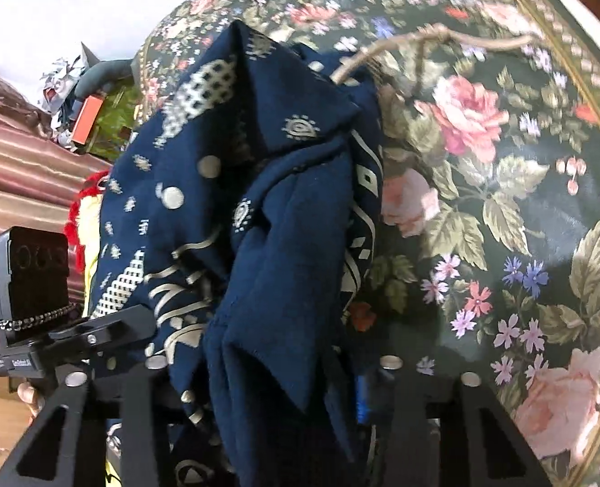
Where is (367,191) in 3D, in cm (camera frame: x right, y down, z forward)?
(2.8, -2.1, 11.1)

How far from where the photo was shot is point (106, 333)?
10.8cm

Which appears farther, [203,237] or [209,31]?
[209,31]

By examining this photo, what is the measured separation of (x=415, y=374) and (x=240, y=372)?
0.168 feet

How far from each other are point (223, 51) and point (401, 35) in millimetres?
132

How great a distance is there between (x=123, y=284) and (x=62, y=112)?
1763mm

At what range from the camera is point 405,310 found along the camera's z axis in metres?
0.126

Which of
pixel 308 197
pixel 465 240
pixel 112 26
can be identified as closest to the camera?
pixel 308 197

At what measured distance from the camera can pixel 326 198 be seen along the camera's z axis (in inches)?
3.68

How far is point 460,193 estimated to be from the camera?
0.409 feet

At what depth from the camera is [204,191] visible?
100mm

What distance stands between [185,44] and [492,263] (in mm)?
550

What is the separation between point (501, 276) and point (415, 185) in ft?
0.211

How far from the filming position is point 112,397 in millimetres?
59

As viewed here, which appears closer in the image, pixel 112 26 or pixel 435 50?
pixel 435 50

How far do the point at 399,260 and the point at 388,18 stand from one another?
17.5cm

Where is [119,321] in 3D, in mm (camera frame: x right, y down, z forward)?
(-87, 39, 112)

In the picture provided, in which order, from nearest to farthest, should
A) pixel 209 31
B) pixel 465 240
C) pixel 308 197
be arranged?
pixel 308 197
pixel 465 240
pixel 209 31

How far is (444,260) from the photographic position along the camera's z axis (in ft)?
0.400

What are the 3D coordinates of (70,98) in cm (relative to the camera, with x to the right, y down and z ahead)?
(-125.7, -82.5, 100.4)

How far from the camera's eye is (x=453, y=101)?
129mm

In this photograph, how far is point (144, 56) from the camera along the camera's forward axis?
438 millimetres

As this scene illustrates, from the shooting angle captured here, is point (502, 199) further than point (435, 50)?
No
